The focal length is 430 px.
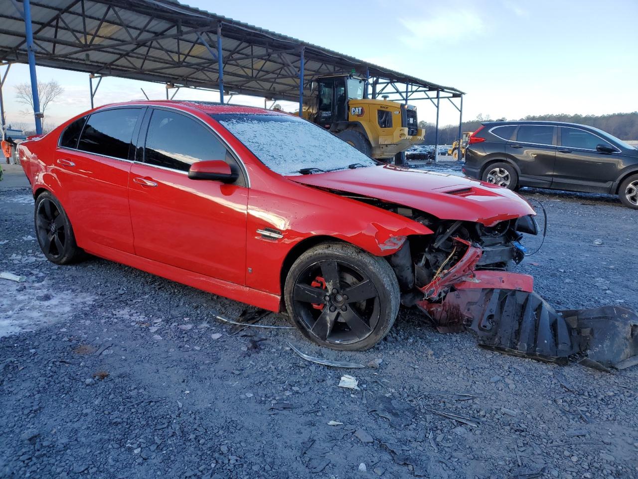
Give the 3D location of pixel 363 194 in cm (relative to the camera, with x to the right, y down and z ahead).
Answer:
(27, -28, 265)

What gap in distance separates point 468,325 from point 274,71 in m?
20.7

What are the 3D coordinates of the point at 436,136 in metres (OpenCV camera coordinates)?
(6.94, -6.05, 25.27)

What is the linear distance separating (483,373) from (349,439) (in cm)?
101

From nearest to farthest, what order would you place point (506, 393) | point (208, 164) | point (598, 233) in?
point (506, 393)
point (208, 164)
point (598, 233)

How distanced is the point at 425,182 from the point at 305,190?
93 centimetres

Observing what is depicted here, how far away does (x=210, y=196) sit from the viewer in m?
2.98

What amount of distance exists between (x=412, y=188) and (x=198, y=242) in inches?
61.5

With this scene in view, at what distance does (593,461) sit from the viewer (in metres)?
1.87

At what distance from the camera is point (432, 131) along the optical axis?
6056 centimetres

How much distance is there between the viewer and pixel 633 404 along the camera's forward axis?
2.25m

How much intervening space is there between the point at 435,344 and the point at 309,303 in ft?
2.97

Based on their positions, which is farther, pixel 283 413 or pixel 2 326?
pixel 2 326

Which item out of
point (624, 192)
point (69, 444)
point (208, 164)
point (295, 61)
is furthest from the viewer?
point (295, 61)

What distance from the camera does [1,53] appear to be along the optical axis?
16.1m

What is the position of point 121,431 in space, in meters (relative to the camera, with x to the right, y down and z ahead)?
(-0.93, 0.90, 2.01)

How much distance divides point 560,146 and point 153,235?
8.60m

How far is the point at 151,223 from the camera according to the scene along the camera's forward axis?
3.32m

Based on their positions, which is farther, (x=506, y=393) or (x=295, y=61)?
(x=295, y=61)

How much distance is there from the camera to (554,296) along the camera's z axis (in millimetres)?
3719

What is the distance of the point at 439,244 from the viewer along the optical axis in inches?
108

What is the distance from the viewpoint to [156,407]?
7.21 feet

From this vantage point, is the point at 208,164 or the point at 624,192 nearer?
the point at 208,164
